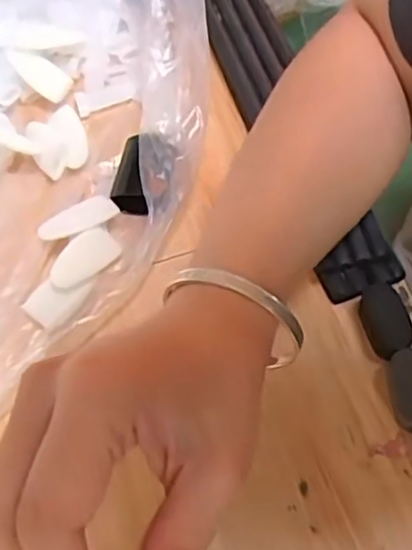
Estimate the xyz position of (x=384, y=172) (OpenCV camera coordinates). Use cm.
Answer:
(8.5, -4.7, 30.8)

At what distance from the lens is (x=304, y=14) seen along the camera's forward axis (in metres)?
1.347

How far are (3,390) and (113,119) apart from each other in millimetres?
189

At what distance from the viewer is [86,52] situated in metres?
0.420

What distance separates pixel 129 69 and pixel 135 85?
0.043 feet

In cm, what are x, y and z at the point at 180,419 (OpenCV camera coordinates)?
(-0.8, 4.3, 17.7)

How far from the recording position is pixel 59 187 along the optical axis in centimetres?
37.8

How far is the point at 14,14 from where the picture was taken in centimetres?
42.7

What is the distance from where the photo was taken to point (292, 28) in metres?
1.448

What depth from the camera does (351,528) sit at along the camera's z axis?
0.920 ft

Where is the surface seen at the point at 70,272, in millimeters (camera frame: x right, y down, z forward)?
(-74, 0, 332)

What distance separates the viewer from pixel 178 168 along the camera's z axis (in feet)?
1.171

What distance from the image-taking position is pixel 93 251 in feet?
1.117

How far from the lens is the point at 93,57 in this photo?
42.1 cm
